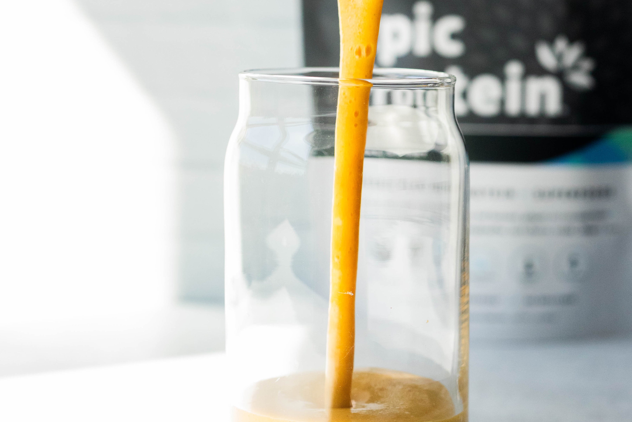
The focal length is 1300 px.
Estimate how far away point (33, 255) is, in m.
0.672
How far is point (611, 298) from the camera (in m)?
0.596
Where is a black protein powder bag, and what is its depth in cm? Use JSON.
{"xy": [537, 94], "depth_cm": 57.5}
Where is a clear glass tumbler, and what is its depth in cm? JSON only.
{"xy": [389, 299], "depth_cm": 40.7}
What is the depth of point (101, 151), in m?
0.668
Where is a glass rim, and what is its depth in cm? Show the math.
Position in the image: (375, 82)
Edge pixels: (238, 75), (455, 79)
Span in pixels = √((455 - 238)² + (79 - 75)²) = 217 px
Physical span ≈ 6.6 cm
Distance = focal length · physical span / span in pixels = 1300 · 6.6 / 217 = 39.5 cm
